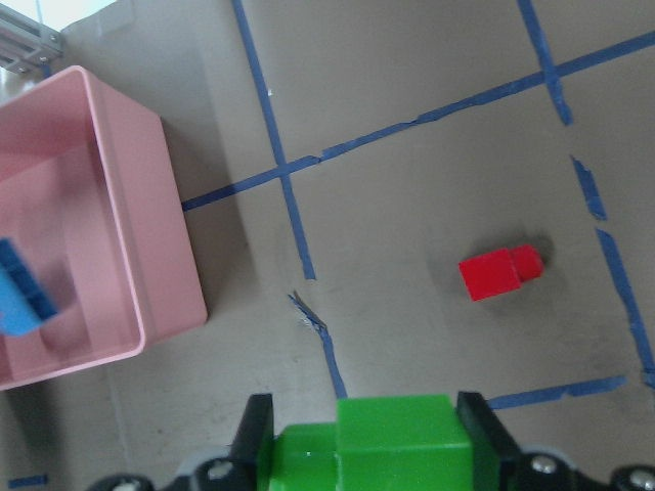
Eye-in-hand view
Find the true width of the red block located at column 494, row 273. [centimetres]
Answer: Best guess: 3.0 centimetres.
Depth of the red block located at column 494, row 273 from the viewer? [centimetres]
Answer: Depth: 34.7 centimetres.
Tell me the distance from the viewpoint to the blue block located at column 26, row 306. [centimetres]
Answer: 49.1 centimetres.
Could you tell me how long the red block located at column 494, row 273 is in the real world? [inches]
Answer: I'd guess 2.2 inches.
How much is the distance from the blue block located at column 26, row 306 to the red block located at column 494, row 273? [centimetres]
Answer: Roughly 46.1 centimetres.
